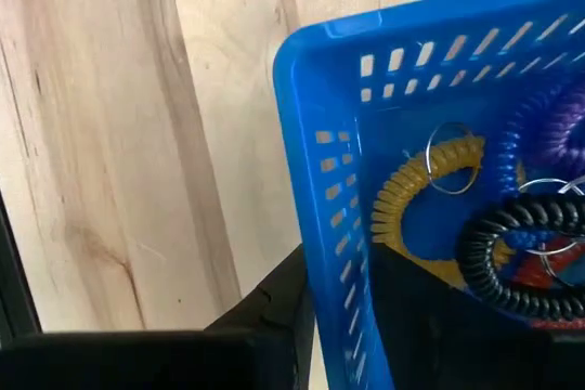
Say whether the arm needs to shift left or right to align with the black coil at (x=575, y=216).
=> Right!
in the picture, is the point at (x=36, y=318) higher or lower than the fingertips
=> In the picture, the point at (x=36, y=318) appears lower than the fingertips.
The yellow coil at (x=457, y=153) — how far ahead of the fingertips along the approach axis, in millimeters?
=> 19 mm ahead.
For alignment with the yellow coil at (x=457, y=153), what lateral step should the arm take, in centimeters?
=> Approximately 3.7 cm right.
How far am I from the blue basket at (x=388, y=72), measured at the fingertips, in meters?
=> About 0.055 m from the blue basket at (x=388, y=72).
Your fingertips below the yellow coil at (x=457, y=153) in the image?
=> Yes.
